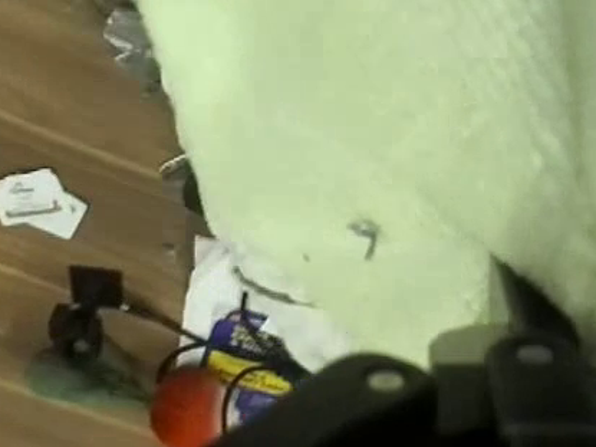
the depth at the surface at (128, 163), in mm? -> 860
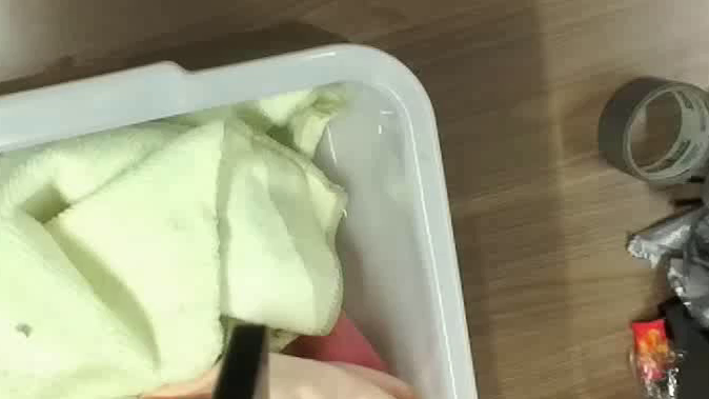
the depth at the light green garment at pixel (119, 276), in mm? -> 334
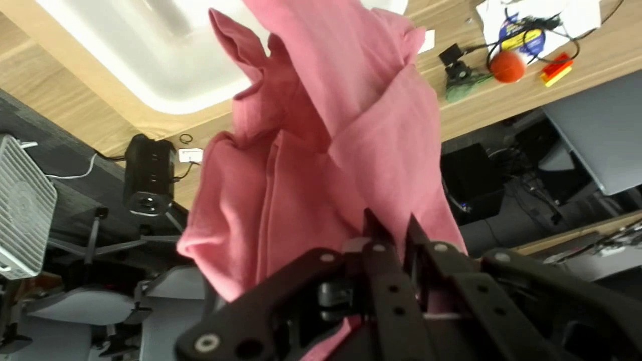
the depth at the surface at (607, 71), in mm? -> 1022
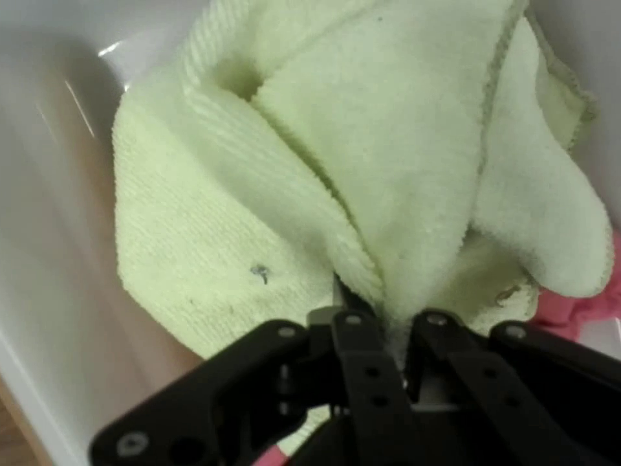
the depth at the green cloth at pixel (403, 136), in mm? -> 137
